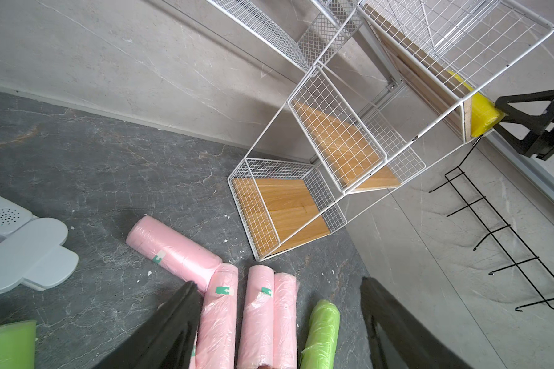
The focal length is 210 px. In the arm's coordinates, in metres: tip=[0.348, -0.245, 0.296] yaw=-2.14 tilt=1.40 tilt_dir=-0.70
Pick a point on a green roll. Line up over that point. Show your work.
Green roll: pixel (319, 328)
Going straight down, the gripper lands: below the image
Gap right in the image ≈ 0.270 m
Gap up in the image ≈ 0.090 m
Image right, in the arm's axes = (cos(yaw), sin(yaw)) = (cos(-2.14), sin(-2.14)) = (-0.539, -0.842)
Image up, in the arm's axes = (-sin(yaw), cos(yaw)) = (0.842, -0.539)
Move = gap right · image right + gap up · image up = 0.270 · (-0.539, -0.842) + 0.090 · (0.842, -0.539) = (-0.070, -0.276) m
New position = tip + move = (0.348, -0.245) + (-0.070, -0.276) = (0.278, -0.521) m
Distance to move = √((-0.070)² + (-0.276)²) = 0.285 m
Lined up before the move (within 0.02 m)? 0.285 ≥ 0.02, so no
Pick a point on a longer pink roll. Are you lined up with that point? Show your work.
Longer pink roll: pixel (255, 348)
Going straight down, the gripper lands: below the image
Gap right in the image ≈ 0.130 m
Gap up in the image ≈ 0.042 m
Image right, in the arm's axes = (cos(yaw), sin(yaw)) = (cos(-2.14), sin(-2.14)) = (-0.539, -0.842)
Image up, in the arm's axes = (-sin(yaw), cos(yaw)) = (0.842, -0.539)
Move = gap right · image right + gap up · image up = 0.130 · (-0.539, -0.842) + 0.042 · (0.842, -0.539) = (-0.035, -0.132) m
New position = tip + move = (0.348, -0.245) + (-0.035, -0.132) = (0.313, -0.377) m
Distance to move = √((-0.035)² + (-0.132)²) = 0.137 m
Lined up (within 0.02 m)? 0.137 ≥ 0.02, so no
